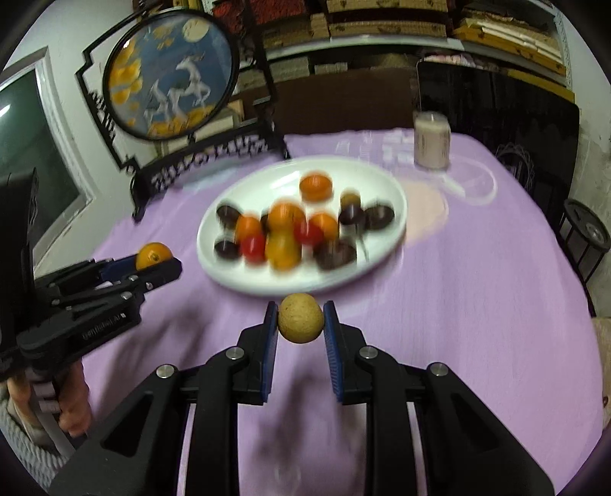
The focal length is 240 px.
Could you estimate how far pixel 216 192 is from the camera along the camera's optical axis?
0.437 m

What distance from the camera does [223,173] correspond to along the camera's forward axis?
49.9cm

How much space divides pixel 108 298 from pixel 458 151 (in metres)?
0.546

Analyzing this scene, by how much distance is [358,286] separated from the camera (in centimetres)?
21.6

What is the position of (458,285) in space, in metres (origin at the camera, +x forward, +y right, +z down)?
(0.183, 0.146, 0.034)

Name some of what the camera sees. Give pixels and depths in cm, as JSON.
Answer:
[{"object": "small tan round fruit", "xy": [301, 323], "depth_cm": 10.7}]

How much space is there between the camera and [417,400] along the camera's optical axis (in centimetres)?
6.3

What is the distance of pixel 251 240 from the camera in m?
0.242

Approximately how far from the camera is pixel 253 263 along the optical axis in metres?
0.244

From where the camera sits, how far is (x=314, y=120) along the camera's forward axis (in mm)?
1008

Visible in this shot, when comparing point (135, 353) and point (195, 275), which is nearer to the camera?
point (135, 353)

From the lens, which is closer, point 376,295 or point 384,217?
point 376,295

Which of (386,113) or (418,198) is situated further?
(386,113)

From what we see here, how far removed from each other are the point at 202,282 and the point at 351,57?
3.777 feet

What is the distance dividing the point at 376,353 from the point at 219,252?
0.211 m

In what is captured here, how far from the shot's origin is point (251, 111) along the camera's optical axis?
1030 mm

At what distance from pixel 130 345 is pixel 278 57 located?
3.986ft

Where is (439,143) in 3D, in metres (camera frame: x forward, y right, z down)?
(0.299, 0.218, -0.169)
